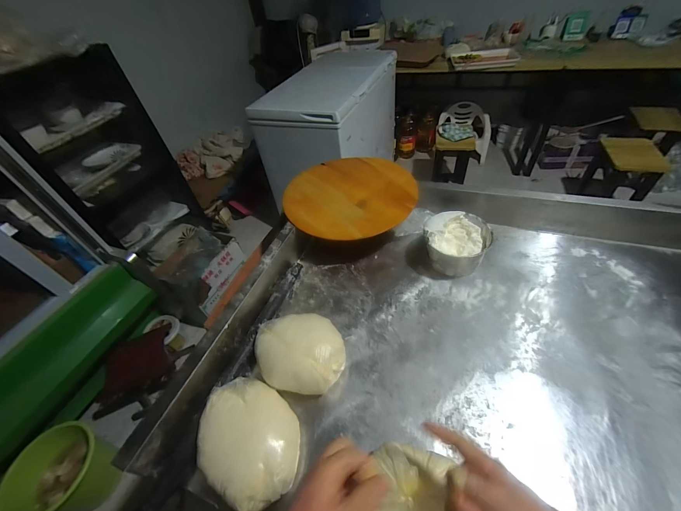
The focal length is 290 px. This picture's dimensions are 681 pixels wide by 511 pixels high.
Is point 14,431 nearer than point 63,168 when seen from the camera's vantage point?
Yes

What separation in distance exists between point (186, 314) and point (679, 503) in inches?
68.65

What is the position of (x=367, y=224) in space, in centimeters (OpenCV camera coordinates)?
(6.6, -7.7, 71.7)

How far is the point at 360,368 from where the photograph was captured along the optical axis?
56.8 cm

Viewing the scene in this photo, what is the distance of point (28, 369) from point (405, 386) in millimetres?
1316

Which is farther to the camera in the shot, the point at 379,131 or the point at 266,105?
the point at 379,131

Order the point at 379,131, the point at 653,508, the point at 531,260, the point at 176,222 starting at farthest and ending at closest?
the point at 379,131 > the point at 176,222 > the point at 531,260 > the point at 653,508

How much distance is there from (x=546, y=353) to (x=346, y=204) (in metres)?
0.539

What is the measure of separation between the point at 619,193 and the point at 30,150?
2888mm

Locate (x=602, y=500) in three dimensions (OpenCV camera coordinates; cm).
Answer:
(36.8, 34.4, 40.5)

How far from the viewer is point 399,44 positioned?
2.294 meters

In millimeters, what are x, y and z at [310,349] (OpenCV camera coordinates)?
(-55, 171, 526)

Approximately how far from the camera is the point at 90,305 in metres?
1.167

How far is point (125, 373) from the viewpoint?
137.8 centimetres

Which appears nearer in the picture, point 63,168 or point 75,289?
point 75,289

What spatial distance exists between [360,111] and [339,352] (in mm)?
1388

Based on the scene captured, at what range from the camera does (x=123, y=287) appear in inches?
49.19

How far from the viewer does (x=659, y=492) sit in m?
0.406

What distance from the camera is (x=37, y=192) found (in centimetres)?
102.1

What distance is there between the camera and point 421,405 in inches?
20.07

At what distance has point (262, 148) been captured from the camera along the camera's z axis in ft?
5.289

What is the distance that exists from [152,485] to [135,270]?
85.1 cm

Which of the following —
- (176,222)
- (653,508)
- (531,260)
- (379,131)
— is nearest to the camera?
(653,508)
